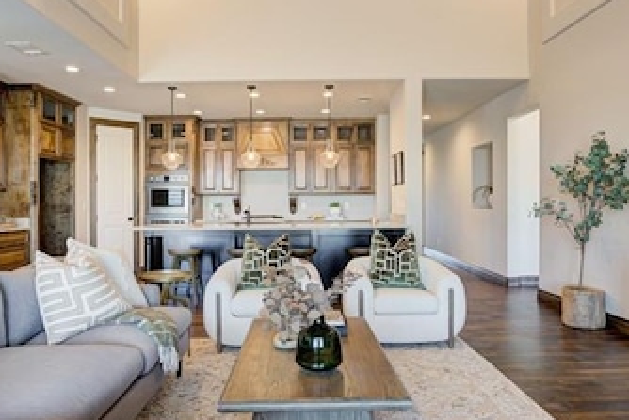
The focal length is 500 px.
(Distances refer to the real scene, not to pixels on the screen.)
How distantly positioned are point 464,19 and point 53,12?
4339 millimetres

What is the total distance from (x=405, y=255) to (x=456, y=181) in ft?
16.4

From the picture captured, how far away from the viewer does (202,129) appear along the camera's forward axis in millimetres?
8093

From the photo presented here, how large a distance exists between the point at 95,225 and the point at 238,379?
580cm

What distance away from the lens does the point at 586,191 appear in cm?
458

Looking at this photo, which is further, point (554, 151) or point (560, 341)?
point (554, 151)

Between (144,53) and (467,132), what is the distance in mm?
5078

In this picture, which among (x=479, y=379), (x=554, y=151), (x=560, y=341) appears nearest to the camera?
(x=479, y=379)

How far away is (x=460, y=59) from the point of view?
5.89 meters

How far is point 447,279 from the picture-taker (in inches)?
157

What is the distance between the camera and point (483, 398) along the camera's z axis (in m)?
2.99

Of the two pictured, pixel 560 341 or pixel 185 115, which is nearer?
pixel 560 341

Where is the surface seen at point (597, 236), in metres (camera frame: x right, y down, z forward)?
(2.67, 0.25, 4.81)

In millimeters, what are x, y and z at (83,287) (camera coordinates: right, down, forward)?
(-1287, 429, 2754)

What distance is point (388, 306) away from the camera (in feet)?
12.8

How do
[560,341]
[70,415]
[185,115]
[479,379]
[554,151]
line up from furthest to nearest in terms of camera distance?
[185,115] > [554,151] > [560,341] > [479,379] > [70,415]

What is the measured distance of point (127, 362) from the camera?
2.35m

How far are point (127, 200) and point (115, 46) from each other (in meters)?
3.02

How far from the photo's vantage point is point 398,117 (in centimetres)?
628

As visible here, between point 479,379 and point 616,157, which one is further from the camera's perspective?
point 616,157

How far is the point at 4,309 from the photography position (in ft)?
8.67

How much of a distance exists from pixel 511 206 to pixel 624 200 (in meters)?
2.50

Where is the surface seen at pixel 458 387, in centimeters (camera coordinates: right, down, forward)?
(90, 111, 317)
